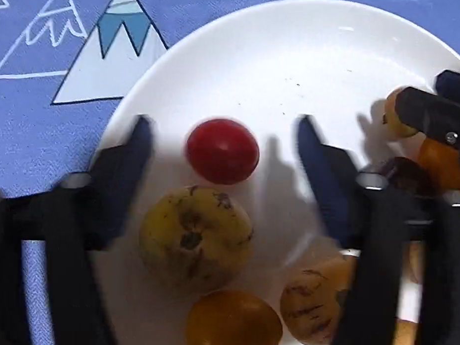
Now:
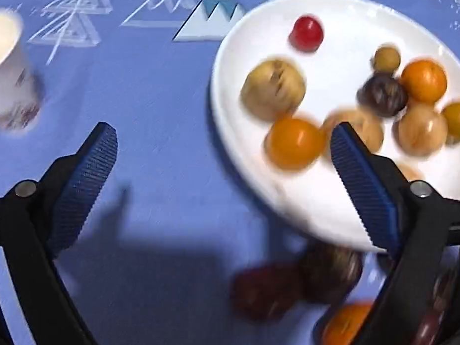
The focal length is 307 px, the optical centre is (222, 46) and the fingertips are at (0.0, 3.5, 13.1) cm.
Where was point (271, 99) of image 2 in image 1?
[183, 283]
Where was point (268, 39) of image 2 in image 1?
[194, 101]
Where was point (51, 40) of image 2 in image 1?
out of view
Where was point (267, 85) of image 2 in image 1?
[173, 264]
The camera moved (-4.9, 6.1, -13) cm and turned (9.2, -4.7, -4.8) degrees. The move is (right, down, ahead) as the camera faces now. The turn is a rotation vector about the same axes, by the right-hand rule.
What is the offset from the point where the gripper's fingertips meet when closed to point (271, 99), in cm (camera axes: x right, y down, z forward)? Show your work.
Same point in image 1: (183, 283)
Lens distortion: too large to triangulate
Depth by eye ≈ 20.5 cm
Right of the camera = (x − centre x) × depth / focal length = (271 − 222) × 20.5 / 307 = 3.3 cm
Down from the camera = (y − centre y) × depth / focal length = (99 − 46) × 20.5 / 307 = 3.5 cm
From the fingertips = (right, down, depth) − fingertips = (3.3, 3.5, 20.5) − (0.0, 3.5, 13.1) = (3.3, 0.0, 7.4) cm
Would the fingertips close on that exact spot? no
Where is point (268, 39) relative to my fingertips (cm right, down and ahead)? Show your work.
Same point in image 1: (194, 101)
Lens distortion: small
Without the rotation = (194, 101) rotated by (-9.2, 4.7, 4.8) degrees = (212, 152)
Shift in y = 152 − 39 = 113 px
Pixels from centre = 152 − 46 = 106 px
Depth = (focal length × move down − pixels from centre × move ahead) / shift = (307 × 6.1 − 106 × (-13)) / 113 = (1872.7 − (-1378)) / 113 = 3250.7 / 113 = 28.8 cm
Right of the camera = (x − centre x) × depth / focal length = (268 − 222) × 28.8 / 307 = 4.3 cm
Down from the camera = (y − centre y) × depth / focal length = (39 − 46) × 28.8 / 307 = -0.7 cm
From the fingertips = (right, down, depth) − fingertips = (4.3, -0.7, 28.8) − (0.0, 3.5, 13.1) = (4.3, -4.2, 15.7) cm
Would the fingertips close on that exact spot? no
